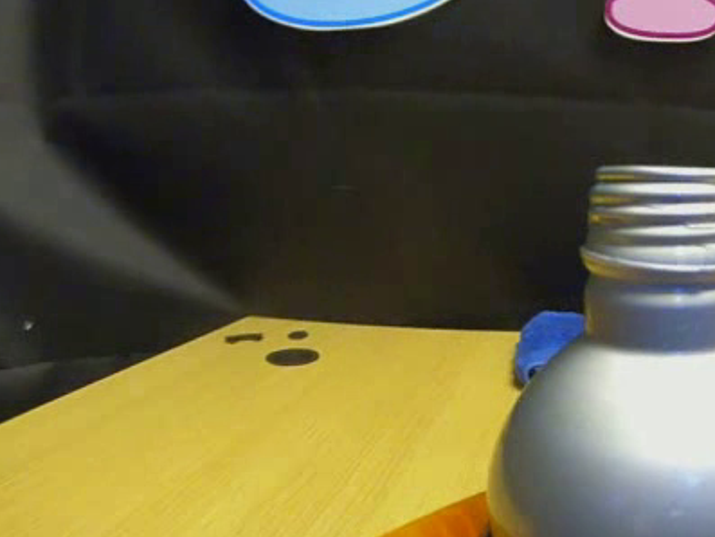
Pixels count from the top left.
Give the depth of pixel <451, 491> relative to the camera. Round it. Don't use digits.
thirty centimetres
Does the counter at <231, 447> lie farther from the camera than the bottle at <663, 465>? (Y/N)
Y
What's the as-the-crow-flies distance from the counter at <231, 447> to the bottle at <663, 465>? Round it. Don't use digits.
thirty-six centimetres
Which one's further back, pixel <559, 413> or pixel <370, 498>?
pixel <370, 498>
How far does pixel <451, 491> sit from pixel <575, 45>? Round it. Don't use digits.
forty-two centimetres
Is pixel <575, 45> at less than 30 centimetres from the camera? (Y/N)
N
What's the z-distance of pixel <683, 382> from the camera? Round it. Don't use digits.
eight centimetres
